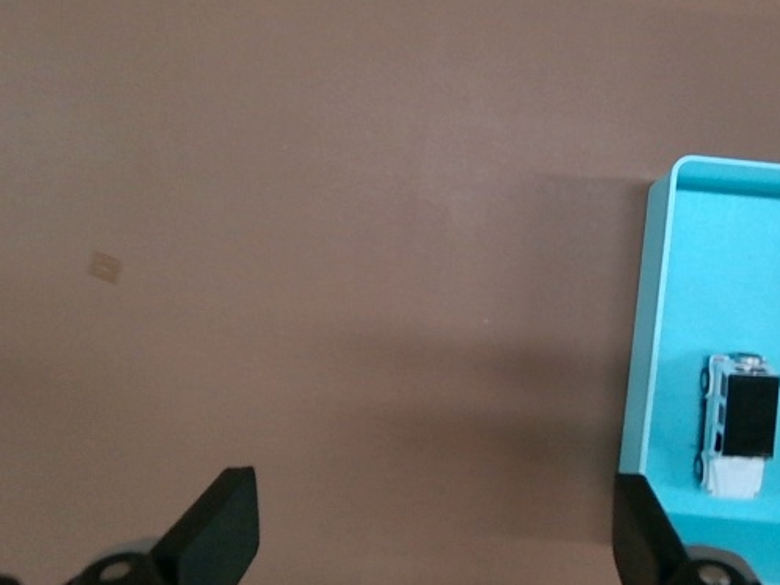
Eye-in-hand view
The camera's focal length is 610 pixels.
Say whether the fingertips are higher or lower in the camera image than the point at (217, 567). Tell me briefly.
The fingertips are higher in the camera image.

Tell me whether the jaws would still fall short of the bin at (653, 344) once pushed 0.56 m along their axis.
No.

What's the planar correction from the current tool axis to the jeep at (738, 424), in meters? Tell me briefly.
Go 0.225 m right and 0.107 m down.

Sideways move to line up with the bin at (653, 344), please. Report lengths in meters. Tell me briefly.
It's 0.141 m right.

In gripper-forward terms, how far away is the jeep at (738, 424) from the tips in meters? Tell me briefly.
Approx. 0.321 m.

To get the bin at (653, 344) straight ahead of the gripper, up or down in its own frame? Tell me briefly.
Move the gripper down.

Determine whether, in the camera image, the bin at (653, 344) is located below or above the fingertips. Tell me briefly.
In the camera image, the bin at (653, 344) is above the fingertips.

